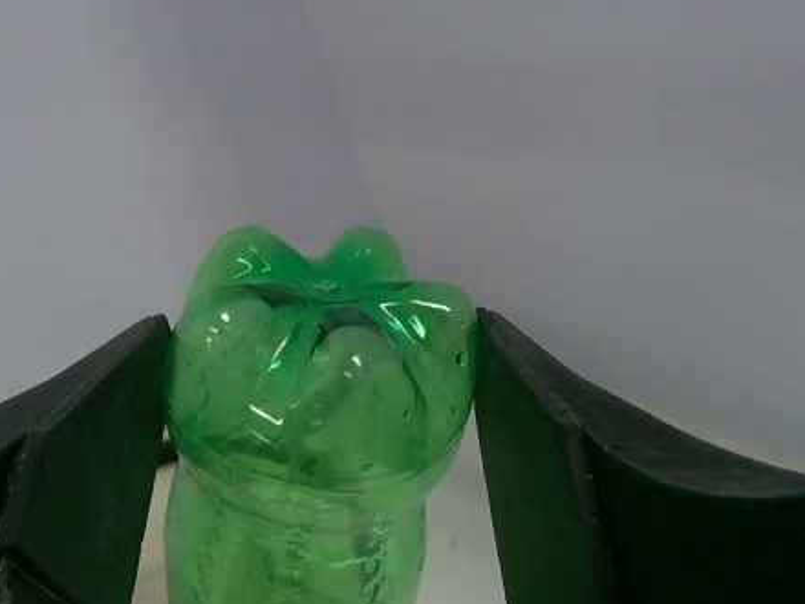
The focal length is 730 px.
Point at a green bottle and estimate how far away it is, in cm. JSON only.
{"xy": [321, 379], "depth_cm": 11.6}
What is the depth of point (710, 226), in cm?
42.0
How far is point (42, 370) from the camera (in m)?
0.492
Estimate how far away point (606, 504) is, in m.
0.072
